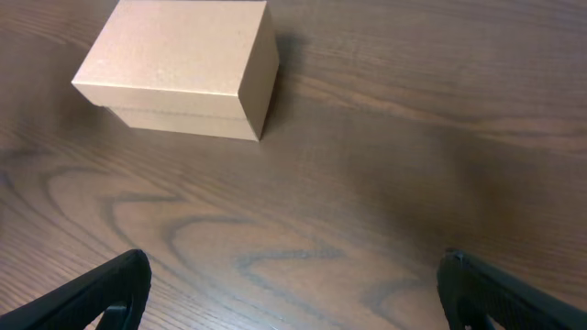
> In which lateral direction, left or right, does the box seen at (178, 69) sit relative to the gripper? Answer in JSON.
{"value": "left"}
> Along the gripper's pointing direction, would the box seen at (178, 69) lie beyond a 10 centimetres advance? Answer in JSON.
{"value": true}
